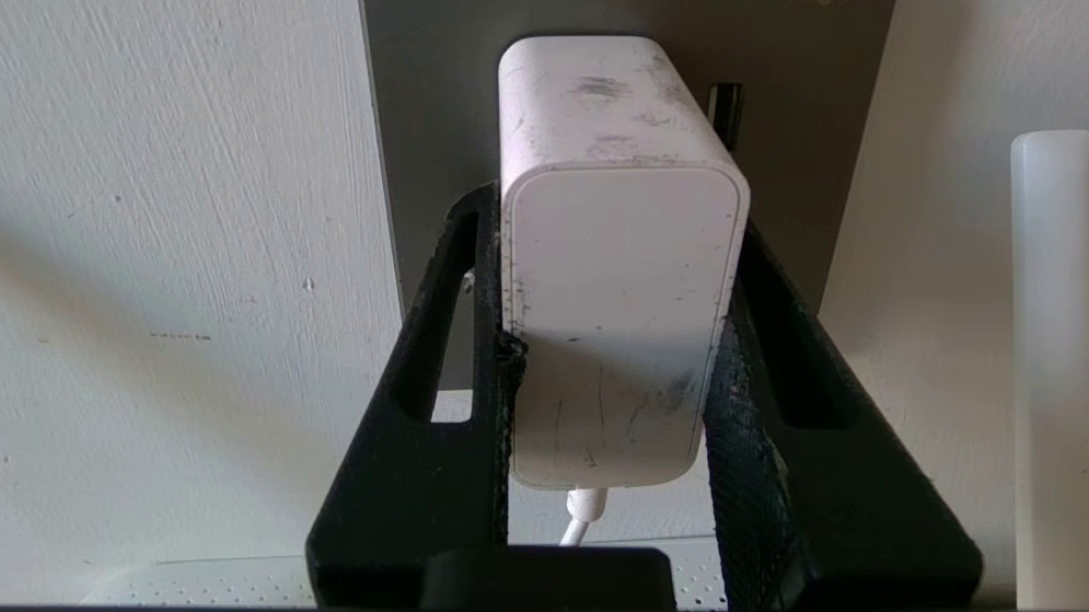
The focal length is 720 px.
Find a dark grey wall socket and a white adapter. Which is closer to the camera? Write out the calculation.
Dark grey wall socket: pixel (766, 16), depth ≈ 11.8 cm
White adapter: pixel (625, 189), depth ≈ 8.8 cm
Compare the depths: 8.8 < 11.8
Closer: white adapter
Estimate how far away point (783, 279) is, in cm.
10.0
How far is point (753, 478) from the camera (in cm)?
8.2
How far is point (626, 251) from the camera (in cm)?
9.2
